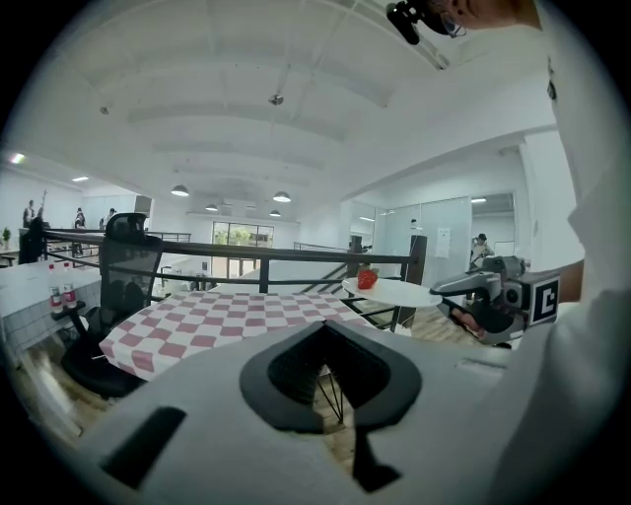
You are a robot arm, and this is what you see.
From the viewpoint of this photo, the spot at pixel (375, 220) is 4803 millimeters away.
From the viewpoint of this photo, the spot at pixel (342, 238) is 4189 millimeters away.
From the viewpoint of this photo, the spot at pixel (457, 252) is 2674 millimeters away.
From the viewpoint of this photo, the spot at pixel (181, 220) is 5326 millimeters away.
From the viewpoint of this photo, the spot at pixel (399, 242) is 4300 millimeters away.
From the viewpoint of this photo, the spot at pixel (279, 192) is 4355 millimeters away.
